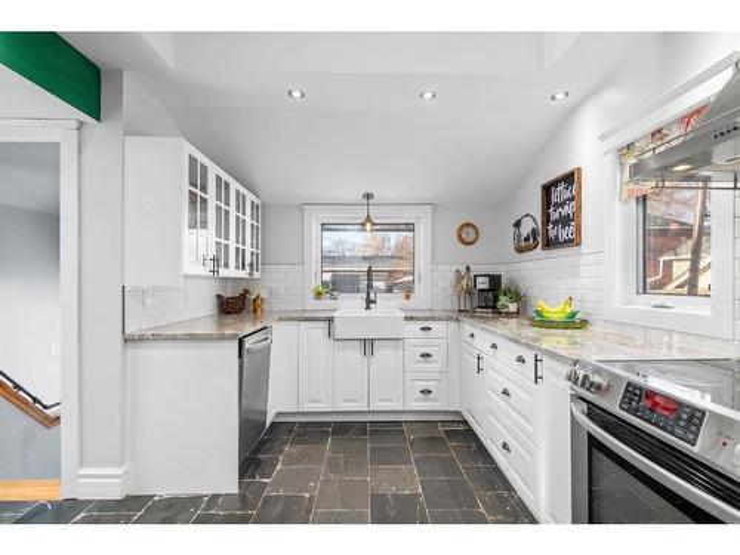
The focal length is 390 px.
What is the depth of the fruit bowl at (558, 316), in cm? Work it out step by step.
Edges: (533, 315), (580, 316)
Physical size: about 28.9 cm
Size in the image = sqrt((580 - 533)^2 + (316 - 315)^2) = 47 px
Depth = focal length * physical size / size in the image = 390 * 28.9 / 47 = 239.8 cm
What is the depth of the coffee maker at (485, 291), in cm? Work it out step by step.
Edges: (487, 273), (487, 309)
Physical size: about 34.5 cm
Size in the image = 309 - 273 = 36 px
Depth = focal length * physical size / size in the image = 390 * 34.5 / 36 = 373.8 cm
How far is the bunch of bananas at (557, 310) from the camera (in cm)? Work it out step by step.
Edges: (534, 314), (574, 307)
Physical size: about 25.6 cm
Size in the image = sqrt((574 - 534)^2 + (314 - 307)^2) = 41 px
Depth = focal length * physical size / size in the image = 390 * 25.6 / 41 = 243.5 cm
